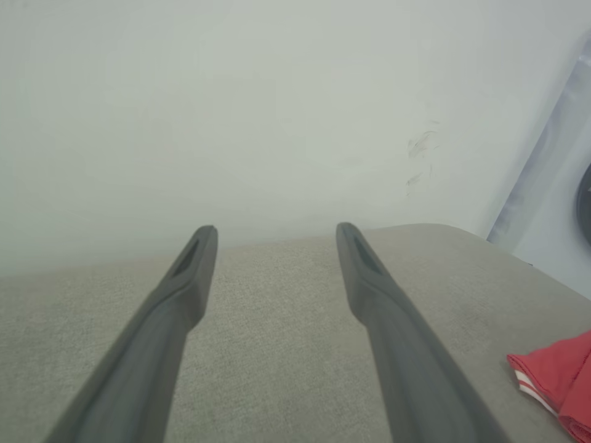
Measured from the camera, the farther of point (182, 425) and the wall at (205, 92) is the wall at (205, 92).
The depth of point (466, 149) exceeds that of point (586, 365) by 54.5 cm.
The estimated depth of point (50, 112) from the camera is 38.0 cm.
The camera sees point (298, 47) at a depth of 48.4 cm.
Relative to the camera, point (117, 219) sits at a depth of 48.6 cm.
